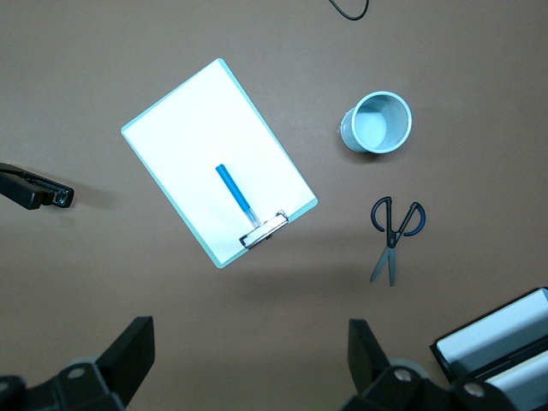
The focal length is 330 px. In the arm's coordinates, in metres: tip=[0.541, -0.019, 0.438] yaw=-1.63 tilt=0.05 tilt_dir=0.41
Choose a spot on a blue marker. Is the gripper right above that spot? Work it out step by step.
Blue marker: at (221, 169)
Where the gripper would land: (273, 223)
Gap right in the picture ≈ -0.090 m
Gap up in the picture ≈ 0.097 m
Picture right, in the arm's axes = (cos(yaw), sin(yaw)) = (cos(-1.63), sin(-1.63)) = (-0.059, -0.998)
Picture up, in the arm's axes = (-sin(yaw), cos(yaw)) = (0.998, -0.059)
Move = gap right × picture right + gap up × picture up = -0.090 × (-0.059, -0.998) + 0.097 × (0.998, -0.059) = (0.102, 0.084) m
Target = tip + move = (0.541, -0.019) + (0.102, 0.084) = (0.643, 0.065) m
Distance to move = √(0.102² + 0.084²) = 0.132 m
Lined up (within 0.02 m)? 0.132 ≥ 0.02, so no
